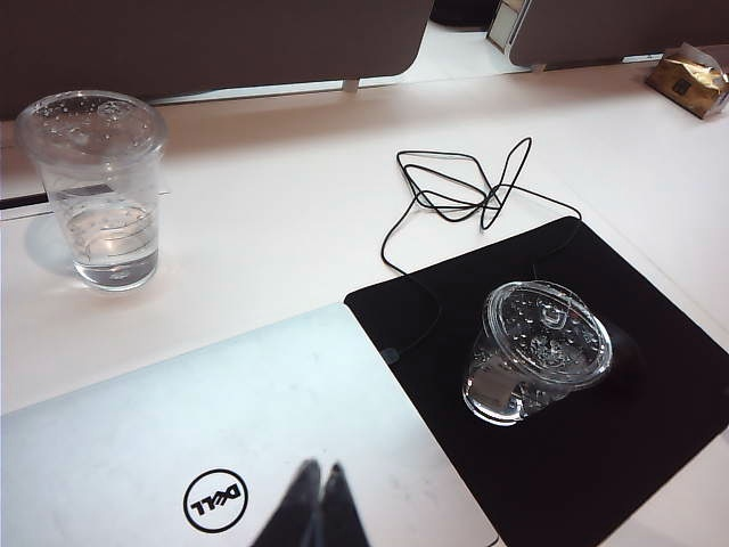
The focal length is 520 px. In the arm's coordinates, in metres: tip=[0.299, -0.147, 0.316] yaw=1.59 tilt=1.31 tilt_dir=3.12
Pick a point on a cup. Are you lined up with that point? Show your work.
Cup: pixel (534, 353)
Going straight down, the gripper lands: below the picture
Offset right in the picture ~ 0.157 m
Offset up in the picture ~ 0.188 m
Picture right, in the arm's axes = (cos(yaw), sin(yaw)) = (cos(1.59), sin(1.59)) = (-0.019, 1.000)
Picture up, in the arm's axes = (-sin(yaw), cos(yaw)) = (-1.000, -0.019)
Move = offset right * picture right + offset up * picture up = 0.157 * (-0.019, 1.000) + 0.188 * (-1.000, -0.019) = (-0.191, 0.153) m
Goal = tip + move = (0.299, -0.147) + (-0.191, 0.153) = (0.108, 0.006) m
Length of the move = sqrt((-0.191)**2 + 0.153**2) = 0.245 m
Lined up (within 0.02 m)? 0.245 >= 0.02, so no
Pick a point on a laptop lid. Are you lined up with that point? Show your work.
Laptop lid: pixel (147, 434)
Going straight down, the gripper lands: below the picture
Offset right in the picture ~ -0.103 m
Offset up in the picture ~ 0.137 m
Picture right, in the arm's axes = (cos(yaw), sin(yaw)) = (cos(1.59), sin(1.59)) = (-0.019, 1.000)
Picture up, in the arm's axes = (-sin(yaw), cos(yaw)) = (-1.000, -0.019)
Move = offset right * picture right + offset up * picture up = -0.103 * (-0.019, 1.000) + 0.137 * (-1.000, -0.019) = (-0.135, -0.106) m
Goal = tip + move = (0.299, -0.147) + (-0.135, -0.106) = (0.164, -0.253) m
Length of the move = sqrt((-0.135)**2 + (-0.106)**2) = 0.172 m
Lined up (within 0.02 m)? 0.172 >= 0.02, so no
